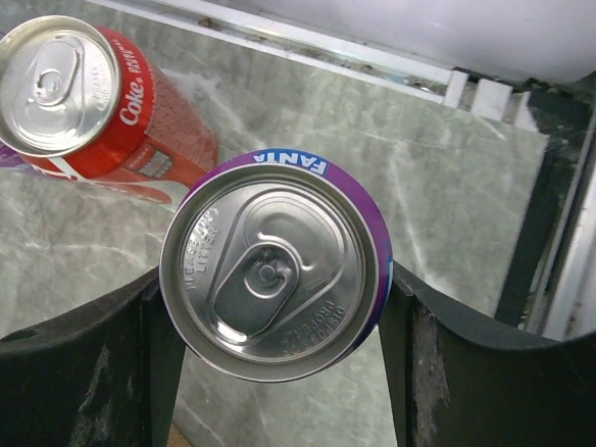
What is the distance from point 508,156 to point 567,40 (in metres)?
0.077

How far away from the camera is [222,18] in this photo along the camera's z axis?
284 mm

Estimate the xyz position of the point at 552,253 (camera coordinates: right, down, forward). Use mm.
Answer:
(161, 19, 250)

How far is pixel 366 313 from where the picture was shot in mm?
103

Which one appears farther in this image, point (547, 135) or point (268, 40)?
point (268, 40)

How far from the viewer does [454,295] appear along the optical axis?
240 millimetres

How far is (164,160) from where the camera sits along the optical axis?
0.184 metres

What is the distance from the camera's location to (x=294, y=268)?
10.1 cm

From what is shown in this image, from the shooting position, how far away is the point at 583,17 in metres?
0.215

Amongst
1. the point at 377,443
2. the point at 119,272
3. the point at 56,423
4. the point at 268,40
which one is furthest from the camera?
the point at 268,40

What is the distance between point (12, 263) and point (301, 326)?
25.1 centimetres

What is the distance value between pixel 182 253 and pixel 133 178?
0.089 meters

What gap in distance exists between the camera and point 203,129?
0.222m

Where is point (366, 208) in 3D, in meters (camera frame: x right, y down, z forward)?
(0.018, -0.004, 0.106)

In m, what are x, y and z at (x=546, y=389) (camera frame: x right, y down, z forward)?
(0.032, 0.021, 0.050)

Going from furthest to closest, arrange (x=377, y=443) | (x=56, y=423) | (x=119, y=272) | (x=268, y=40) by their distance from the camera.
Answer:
(x=268, y=40) > (x=119, y=272) > (x=377, y=443) > (x=56, y=423)

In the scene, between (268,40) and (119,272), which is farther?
(268,40)

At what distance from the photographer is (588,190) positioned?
241mm

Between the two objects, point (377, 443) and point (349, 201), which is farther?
point (377, 443)

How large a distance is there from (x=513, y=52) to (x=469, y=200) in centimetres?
10.6

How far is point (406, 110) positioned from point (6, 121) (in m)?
0.206

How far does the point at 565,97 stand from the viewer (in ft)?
0.882

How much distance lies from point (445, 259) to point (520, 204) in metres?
0.056
